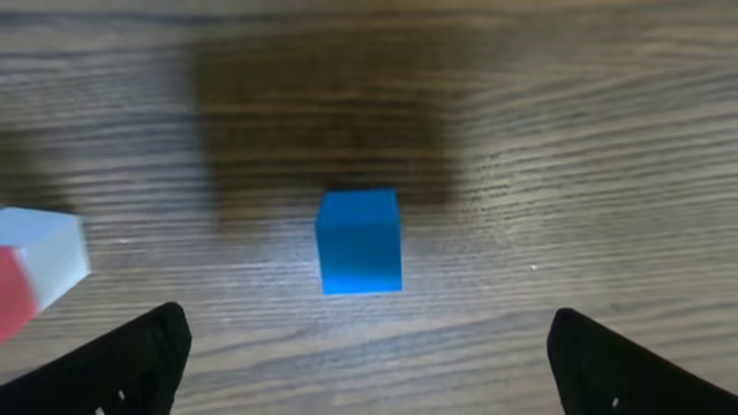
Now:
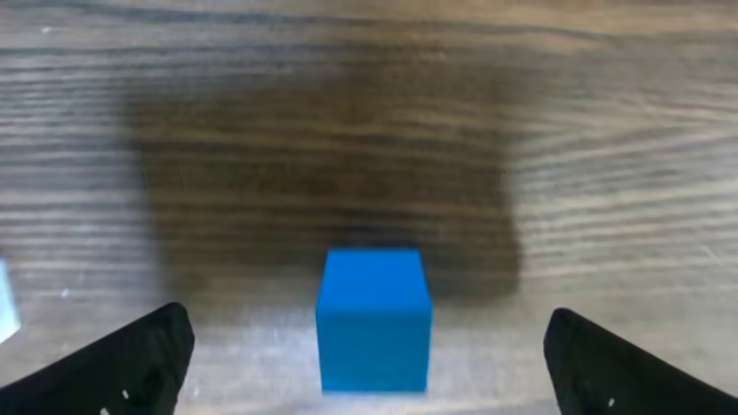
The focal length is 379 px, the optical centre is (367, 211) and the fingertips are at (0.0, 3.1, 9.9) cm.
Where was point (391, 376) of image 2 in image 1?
[373, 276]
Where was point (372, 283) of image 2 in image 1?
[357, 210]
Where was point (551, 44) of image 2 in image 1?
[477, 21]
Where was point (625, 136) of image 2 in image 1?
[543, 88]
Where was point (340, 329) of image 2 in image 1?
[335, 242]
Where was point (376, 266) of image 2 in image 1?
[360, 200]
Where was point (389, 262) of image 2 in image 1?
[370, 196]
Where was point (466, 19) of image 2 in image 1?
[414, 7]
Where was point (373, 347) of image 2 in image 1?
[359, 254]
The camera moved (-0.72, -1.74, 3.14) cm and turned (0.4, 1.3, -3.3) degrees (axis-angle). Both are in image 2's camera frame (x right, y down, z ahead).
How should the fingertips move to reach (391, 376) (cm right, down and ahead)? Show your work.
In image 1: (373, 276)
Lens distortion: small
With the camera's turn undone = (373, 276) rotated by (-0.4, -1.3, 3.3) degrees = (361, 279)
Shift in y = 279 - 376 = -97 px
Pixels from centre = 279 - 211 = 68 px
Depth = (focal length · move down - pixels from centre · move ahead) / shift = (379 · (-1.74) - 68 · 3.14) / (-97) = (-659.46 - 213.52) / (-97) = -872.98 / (-97) = 9.0 cm
Right of the camera = (x - centre x) · depth / focal length = (391 - 367) · 9.0 / 379 = 0.6 cm
Down from the camera = (y - centre y) · depth / focal length = (376 - 211) · 9.0 / 379 = 3.9 cm
Offset = (right, down, depth) - fingertips = (0.6, 3.9, 9.0) - (0.0, 3.1, 9.9) = (0.6, 0.8, -0.9) cm
Would the fingertips close on that exact spot? yes
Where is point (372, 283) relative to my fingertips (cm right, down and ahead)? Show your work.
In image 1: (357, 210)
Lens distortion: small
With the camera's turn undone = (357, 210) rotated by (-0.4, -1.3, 3.3) degrees = (348, 212)
Shift in y = 212 - 283 = -71 px
Pixels from centre = 212 - 211 = 1 px
Depth = (focal length · move down - pixels from centre · move ahead) / shift = (379 · (-1.74) - 1 · 3.14) / (-71) = (-659.46 - 3.14) / (-71) = -662.6 / (-71) = 9.3 cm
Right of the camera = (x - centre x) · depth / focal length = (372 - 367) · 9.3 / 379 = 0.1 cm
Down from the camera = (y - centre y) · depth / focal length = (283 - 211) · 9.3 / 379 = 1.8 cm
Offset = (right, down, depth) - fingertips = (0.1, 1.8, 9.3) - (0.0, 3.1, 9.9) = (0.1, -1.3, -0.6) cm
Would the fingertips close on that exact spot? maybe
